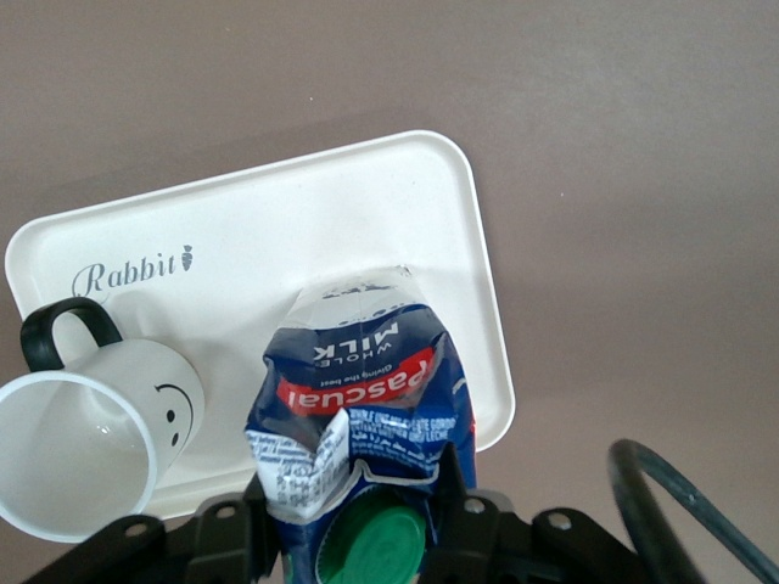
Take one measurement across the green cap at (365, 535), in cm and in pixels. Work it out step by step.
True size ≈ 2.7 cm
Opposite edges: (325, 535), (424, 535)
Size in the image = 424 - 325 = 99 px
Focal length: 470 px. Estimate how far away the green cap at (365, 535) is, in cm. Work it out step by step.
Distance = focal length × true size / size in the image = 470 × 2.7 / 99 = 12.8 cm
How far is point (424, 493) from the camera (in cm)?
13.2
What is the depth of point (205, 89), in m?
0.293
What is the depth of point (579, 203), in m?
0.312
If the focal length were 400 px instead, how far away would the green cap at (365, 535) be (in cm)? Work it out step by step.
Distance = focal length × true size / size in the image = 400 × 2.7 / 99 = 10.9 cm
